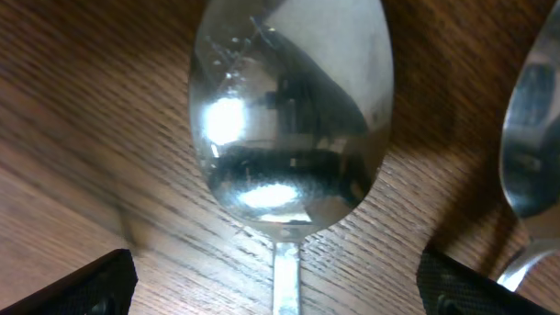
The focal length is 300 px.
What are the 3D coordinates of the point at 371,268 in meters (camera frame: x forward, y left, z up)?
(0.100, -0.030, -0.037)

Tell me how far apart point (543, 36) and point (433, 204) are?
0.05 metres

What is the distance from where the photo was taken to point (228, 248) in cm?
9.8

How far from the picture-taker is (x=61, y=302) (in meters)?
0.06

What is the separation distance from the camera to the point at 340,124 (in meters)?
0.06

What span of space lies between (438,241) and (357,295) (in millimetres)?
34

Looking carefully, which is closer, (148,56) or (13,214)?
(148,56)

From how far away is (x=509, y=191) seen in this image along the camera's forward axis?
0.08 m

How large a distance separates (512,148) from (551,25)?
2.7 centimetres

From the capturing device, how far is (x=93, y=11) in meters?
0.07

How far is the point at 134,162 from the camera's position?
0.08 meters

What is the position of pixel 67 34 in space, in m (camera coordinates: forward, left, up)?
(0.068, 0.050, 0.029)

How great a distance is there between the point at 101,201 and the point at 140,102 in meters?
0.04

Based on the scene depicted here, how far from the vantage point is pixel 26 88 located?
7.4 cm

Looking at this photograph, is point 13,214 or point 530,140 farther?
point 13,214

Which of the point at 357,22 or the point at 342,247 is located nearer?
the point at 357,22

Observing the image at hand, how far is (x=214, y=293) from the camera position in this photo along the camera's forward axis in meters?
0.11

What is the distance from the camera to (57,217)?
0.10 m

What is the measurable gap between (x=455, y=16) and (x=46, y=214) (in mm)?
127

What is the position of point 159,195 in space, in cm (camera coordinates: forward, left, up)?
(8.9, 3.6, -1.1)
